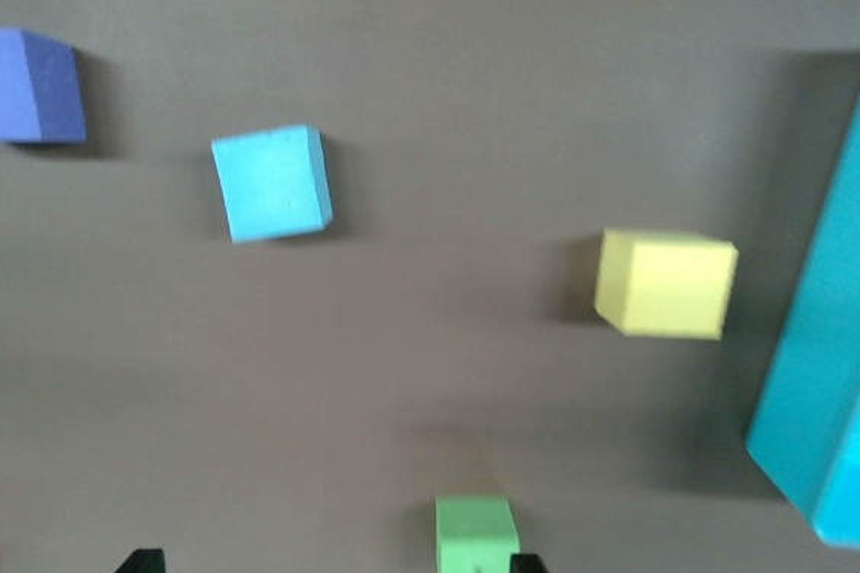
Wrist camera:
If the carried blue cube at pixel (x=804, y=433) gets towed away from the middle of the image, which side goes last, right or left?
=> left
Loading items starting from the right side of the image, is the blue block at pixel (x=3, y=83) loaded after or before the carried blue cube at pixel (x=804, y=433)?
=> after
